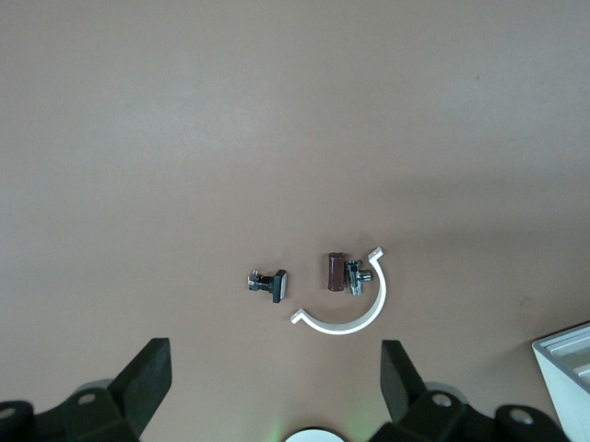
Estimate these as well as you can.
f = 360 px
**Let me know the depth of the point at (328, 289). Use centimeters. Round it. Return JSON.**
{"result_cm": 63}

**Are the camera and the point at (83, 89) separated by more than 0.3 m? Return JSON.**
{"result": true}

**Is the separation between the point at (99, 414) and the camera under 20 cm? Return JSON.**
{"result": true}

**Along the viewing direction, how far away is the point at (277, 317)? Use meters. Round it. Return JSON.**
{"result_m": 0.64}

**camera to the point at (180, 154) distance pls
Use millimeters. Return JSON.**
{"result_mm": 591}

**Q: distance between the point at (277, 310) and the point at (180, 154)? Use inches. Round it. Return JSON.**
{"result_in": 13}

